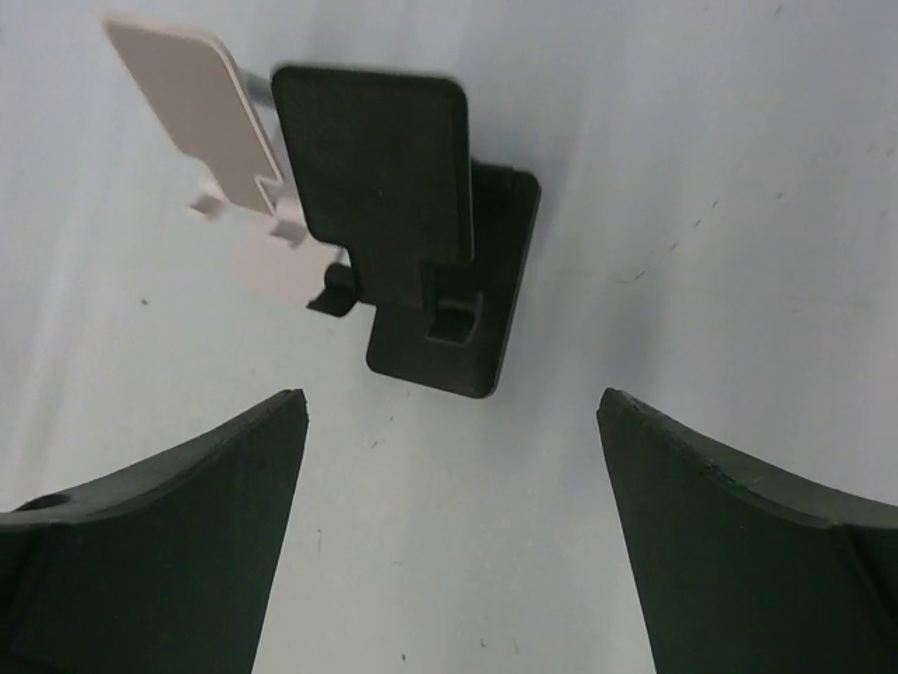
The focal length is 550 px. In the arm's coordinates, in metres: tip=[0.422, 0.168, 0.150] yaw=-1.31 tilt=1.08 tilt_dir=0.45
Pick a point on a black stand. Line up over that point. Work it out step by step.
Black stand: pixel (431, 223)
Going straight down, the gripper lands at: (535, 413)
Error right in the picture ≈ -0.025 m
Error up in the picture ≈ 0.072 m
Picture right, in the arm's axes = (cos(yaw), sin(yaw)) = (cos(-1.31), sin(-1.31)) = (0.258, -0.966)
Picture up, in the arm's axes = (-sin(yaw), cos(yaw)) = (0.966, 0.258)
Move = error right × picture right + error up × picture up = -0.025 × (0.258, -0.966) + 0.072 × (0.966, 0.258) = (0.063, 0.043) m
Target = tip + move = (0.422, 0.168) + (0.063, 0.043) = (0.485, 0.211) m
Distance to move = √(0.063² + 0.043²) = 0.076 m
Already lined up (within 0.02 m)? 0.076 ≥ 0.02, so no
